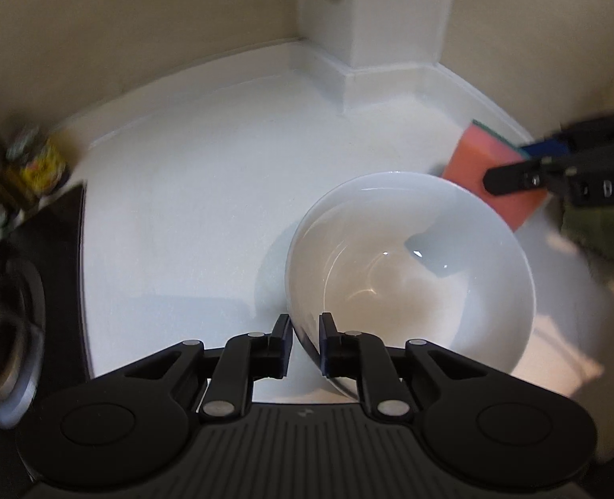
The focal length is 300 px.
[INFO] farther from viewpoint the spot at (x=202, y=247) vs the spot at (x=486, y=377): spot at (x=202, y=247)
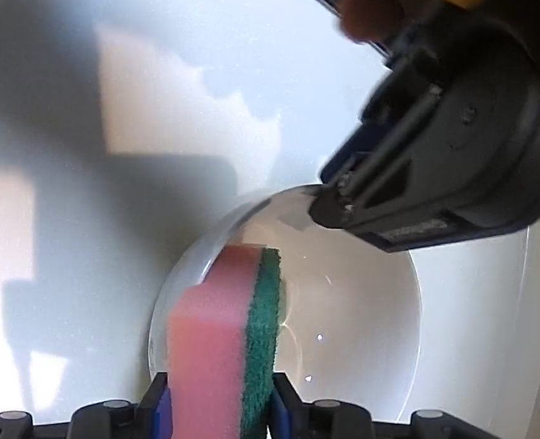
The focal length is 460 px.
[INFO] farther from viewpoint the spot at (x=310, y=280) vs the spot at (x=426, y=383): spot at (x=426, y=383)
